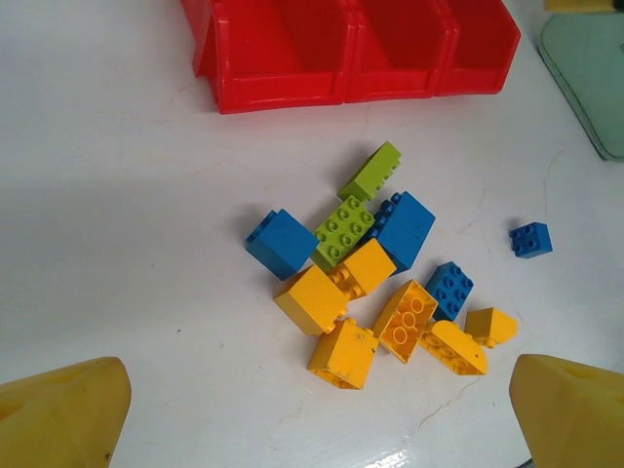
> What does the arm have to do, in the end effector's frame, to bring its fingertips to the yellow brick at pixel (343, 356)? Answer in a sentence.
Go 19 mm to the right, 120 mm down and 134 mm forward.
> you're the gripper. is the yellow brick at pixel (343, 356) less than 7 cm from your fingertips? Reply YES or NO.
NO.
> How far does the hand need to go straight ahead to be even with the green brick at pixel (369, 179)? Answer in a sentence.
The forward offset of the green brick at pixel (369, 179) from the gripper's fingertips along the approach axis is 249 mm.
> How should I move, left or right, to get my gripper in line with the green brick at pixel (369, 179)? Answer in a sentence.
The lateral correction needed for the green brick at pixel (369, 179) is to the right.
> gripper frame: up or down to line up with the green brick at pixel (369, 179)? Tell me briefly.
It's down.
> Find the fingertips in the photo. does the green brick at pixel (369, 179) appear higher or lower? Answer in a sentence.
In the photo, the green brick at pixel (369, 179) appears higher than the fingertips.
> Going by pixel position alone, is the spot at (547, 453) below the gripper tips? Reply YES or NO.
YES.
